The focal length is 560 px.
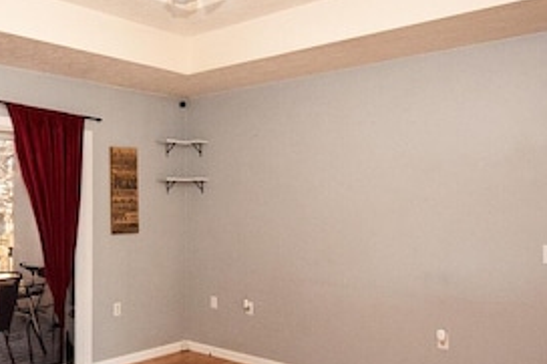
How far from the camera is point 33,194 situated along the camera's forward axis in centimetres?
427

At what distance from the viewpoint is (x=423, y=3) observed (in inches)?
143

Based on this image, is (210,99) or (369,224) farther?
(210,99)

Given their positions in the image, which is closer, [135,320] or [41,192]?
[41,192]

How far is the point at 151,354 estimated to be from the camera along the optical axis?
17.2ft

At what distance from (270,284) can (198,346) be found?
1.13 metres

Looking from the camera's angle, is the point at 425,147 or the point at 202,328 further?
the point at 202,328

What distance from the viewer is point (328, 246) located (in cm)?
482

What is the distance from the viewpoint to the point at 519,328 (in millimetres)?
4024

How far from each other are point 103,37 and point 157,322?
2.81 meters

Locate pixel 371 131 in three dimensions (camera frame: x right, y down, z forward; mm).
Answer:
(717, -389, 4628)

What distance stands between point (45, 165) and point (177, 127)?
166 cm

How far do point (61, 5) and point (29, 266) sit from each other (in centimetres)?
286

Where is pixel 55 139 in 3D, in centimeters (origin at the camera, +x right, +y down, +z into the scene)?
(-182, -35, 442)

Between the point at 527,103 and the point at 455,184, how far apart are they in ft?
2.23

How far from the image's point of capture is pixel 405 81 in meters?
4.51

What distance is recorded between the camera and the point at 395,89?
454 centimetres

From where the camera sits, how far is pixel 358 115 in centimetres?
469

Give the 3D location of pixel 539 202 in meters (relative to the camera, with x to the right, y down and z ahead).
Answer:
(1.65, 0.13, 3.99)

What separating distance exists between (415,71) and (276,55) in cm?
104

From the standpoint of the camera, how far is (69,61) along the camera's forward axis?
4081 millimetres
